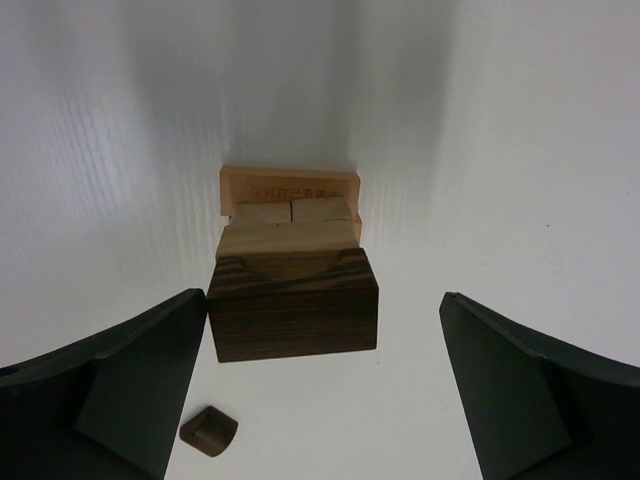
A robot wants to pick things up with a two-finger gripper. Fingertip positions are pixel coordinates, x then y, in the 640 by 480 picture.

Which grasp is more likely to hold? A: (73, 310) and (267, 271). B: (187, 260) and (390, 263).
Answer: B

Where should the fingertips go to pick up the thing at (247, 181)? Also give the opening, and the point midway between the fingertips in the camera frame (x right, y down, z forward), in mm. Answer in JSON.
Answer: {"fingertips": [[191, 276], [387, 272]], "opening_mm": 82, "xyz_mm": [-15, 12, 166]}

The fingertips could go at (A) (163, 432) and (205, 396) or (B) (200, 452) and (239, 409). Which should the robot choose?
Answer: B

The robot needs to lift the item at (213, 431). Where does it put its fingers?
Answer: [[181, 413], [239, 442]]

